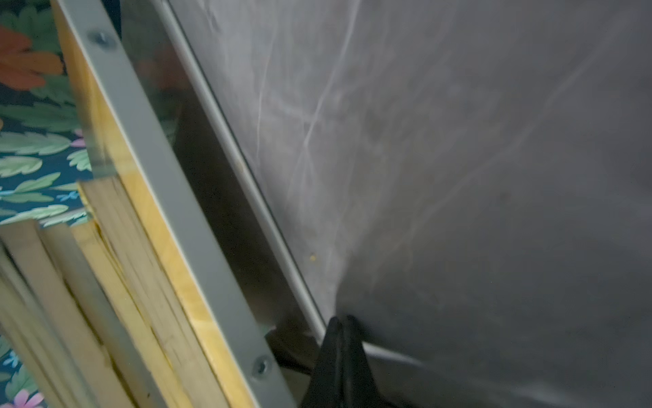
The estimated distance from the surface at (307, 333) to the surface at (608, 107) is 13 centimetres.
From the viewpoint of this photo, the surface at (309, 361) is 7 centimetres away.
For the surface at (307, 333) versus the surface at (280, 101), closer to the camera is the surface at (280, 101).
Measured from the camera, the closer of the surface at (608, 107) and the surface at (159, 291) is the surface at (608, 107).
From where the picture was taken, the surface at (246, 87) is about 9 centimetres away.
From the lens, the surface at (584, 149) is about 4 centimetres away.
